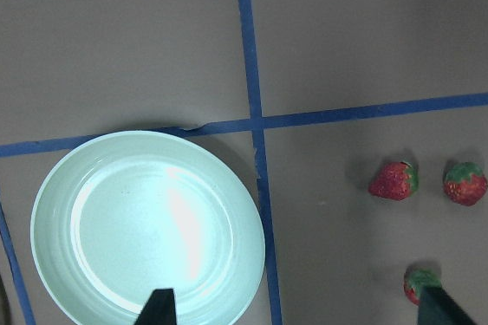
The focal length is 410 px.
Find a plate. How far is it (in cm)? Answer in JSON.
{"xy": [139, 212], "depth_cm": 35.0}
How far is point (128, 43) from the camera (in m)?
0.318
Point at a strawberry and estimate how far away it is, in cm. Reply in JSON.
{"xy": [465, 185], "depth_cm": 31.5}
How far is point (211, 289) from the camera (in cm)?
36.6
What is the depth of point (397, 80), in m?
0.320
